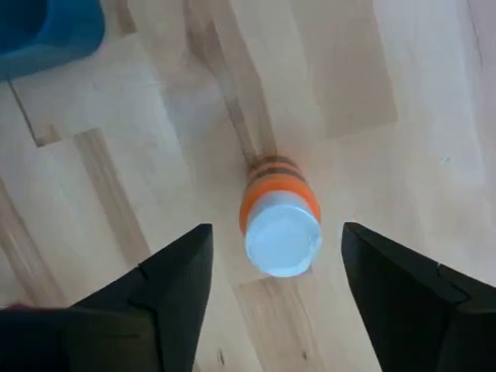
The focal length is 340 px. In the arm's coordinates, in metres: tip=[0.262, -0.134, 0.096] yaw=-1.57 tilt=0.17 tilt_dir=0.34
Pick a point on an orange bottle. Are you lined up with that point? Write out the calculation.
Orange bottle: pixel (279, 216)
Going straight down, the gripper lands at: (284, 233)
Error right in the picture ~ -0.002 m
Error up in the picture ~ 0.006 m
Picture right, in the arm's axes = (cos(yaw), sin(yaw)) = (cos(-1.57), sin(-1.57)) = (0.001, -1.000)
Picture up, in the arm's axes = (-sin(yaw), cos(yaw)) = (1.000, 0.001)
Move = error right * picture right + error up * picture up = -0.002 * (0.001, -1.000) + 0.006 * (1.000, 0.001) = (0.006, 0.002) m
New position = tip + move = (0.262, -0.134) + (0.006, 0.002) = (0.268, -0.132) m
Distance to move = sqrt(0.006**2 + 0.002**2) = 0.006 m
Lined up (within 0.02 m)? 0.006 < 0.02, so yes
